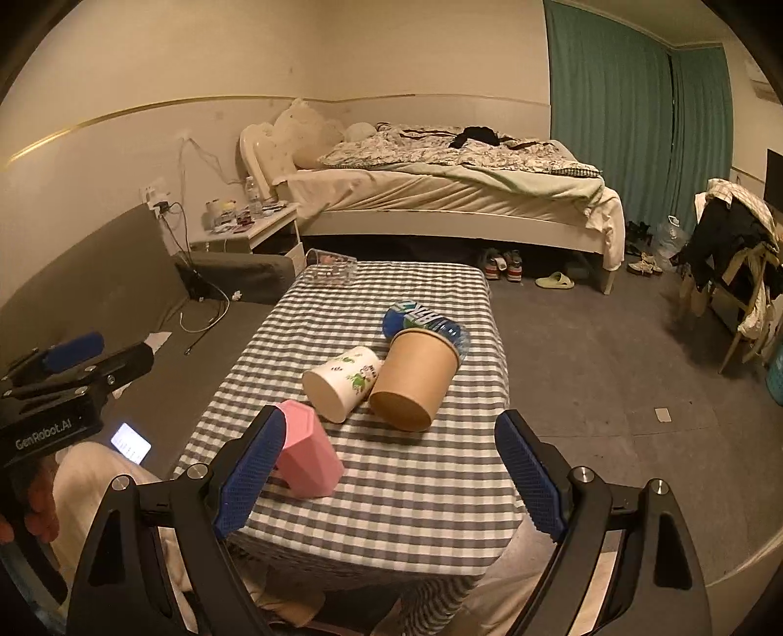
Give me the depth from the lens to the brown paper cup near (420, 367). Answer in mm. About 313 mm.
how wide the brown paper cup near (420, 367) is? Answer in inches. About 3 in.
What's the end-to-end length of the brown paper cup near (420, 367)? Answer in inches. About 5 in.
